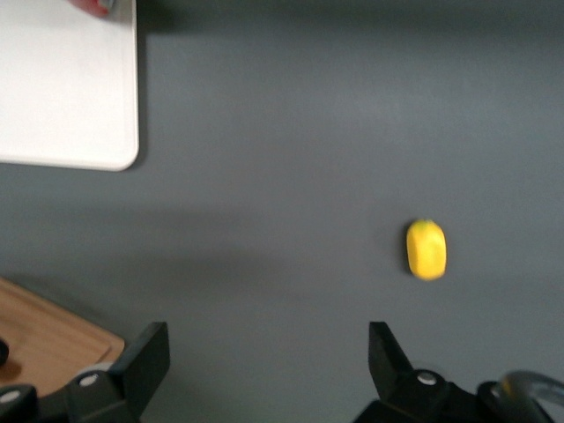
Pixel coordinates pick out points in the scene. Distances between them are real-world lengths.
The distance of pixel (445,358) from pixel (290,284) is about 27cm.
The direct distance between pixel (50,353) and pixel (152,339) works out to 43cm.
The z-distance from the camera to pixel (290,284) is 50cm.
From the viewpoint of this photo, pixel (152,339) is 12cm away.
